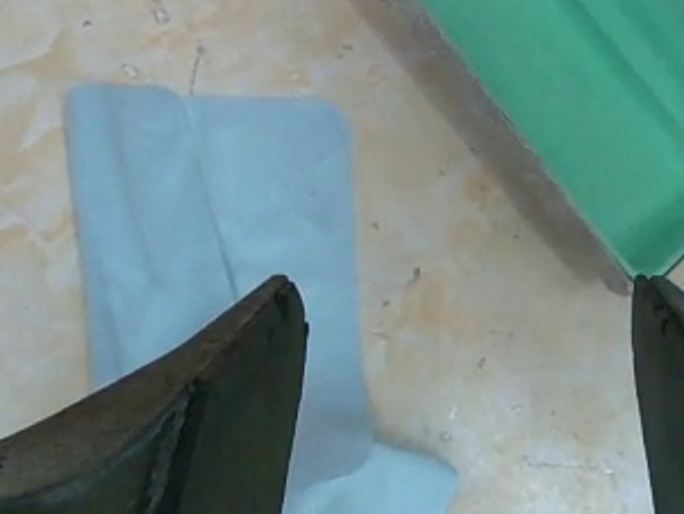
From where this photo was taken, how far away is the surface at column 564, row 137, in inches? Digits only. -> 12.2
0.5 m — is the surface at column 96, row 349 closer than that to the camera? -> Yep
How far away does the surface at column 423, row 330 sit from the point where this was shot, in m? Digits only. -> 0.310
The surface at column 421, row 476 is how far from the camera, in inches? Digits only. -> 11.6
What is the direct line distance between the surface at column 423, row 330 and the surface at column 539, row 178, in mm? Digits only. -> 68
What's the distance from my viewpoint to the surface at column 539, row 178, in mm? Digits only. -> 311
